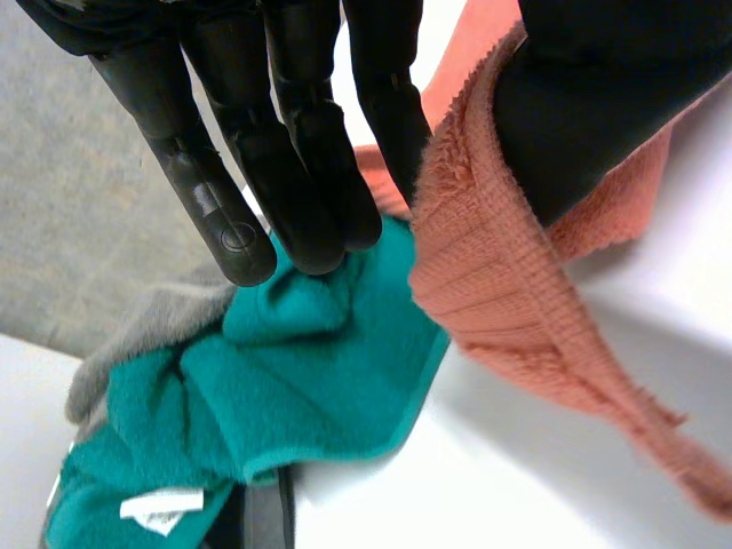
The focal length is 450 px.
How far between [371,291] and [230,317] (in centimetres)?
9.8

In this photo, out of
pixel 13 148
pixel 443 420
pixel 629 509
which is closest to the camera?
pixel 629 509

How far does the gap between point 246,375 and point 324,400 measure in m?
0.052

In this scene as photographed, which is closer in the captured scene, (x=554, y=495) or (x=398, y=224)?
(x=554, y=495)

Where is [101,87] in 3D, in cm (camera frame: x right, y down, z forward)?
(-37.5, -27.0, 62.8)

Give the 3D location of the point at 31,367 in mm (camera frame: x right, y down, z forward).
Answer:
(-479, 128, 635)

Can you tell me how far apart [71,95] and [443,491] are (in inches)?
27.31

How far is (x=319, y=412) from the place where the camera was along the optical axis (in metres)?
0.269

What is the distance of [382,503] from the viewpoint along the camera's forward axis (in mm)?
243

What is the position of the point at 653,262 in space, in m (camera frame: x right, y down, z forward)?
(0.124, -0.007, 0.193)

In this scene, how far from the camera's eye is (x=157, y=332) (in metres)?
0.324

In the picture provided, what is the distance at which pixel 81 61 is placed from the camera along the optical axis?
0.609 meters

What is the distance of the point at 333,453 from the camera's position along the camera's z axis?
0.246m

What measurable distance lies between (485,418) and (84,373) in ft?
0.990

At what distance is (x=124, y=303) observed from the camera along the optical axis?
0.720m

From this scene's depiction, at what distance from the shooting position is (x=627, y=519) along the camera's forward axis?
17.5 cm

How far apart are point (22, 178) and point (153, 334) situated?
46.9 cm

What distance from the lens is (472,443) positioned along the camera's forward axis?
227 millimetres

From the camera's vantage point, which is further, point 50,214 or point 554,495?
point 50,214

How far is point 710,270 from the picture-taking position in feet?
0.587

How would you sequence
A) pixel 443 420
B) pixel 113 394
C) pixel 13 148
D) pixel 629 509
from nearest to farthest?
pixel 629 509
pixel 443 420
pixel 113 394
pixel 13 148

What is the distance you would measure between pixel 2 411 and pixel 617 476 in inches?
26.93
